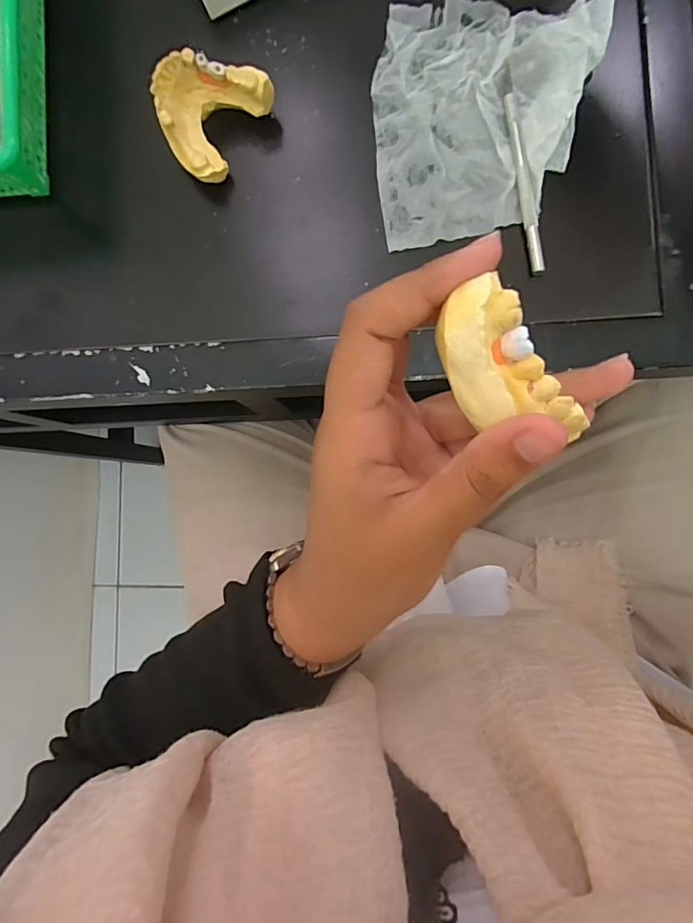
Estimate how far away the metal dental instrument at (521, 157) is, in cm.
30.0
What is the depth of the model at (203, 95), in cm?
30.2
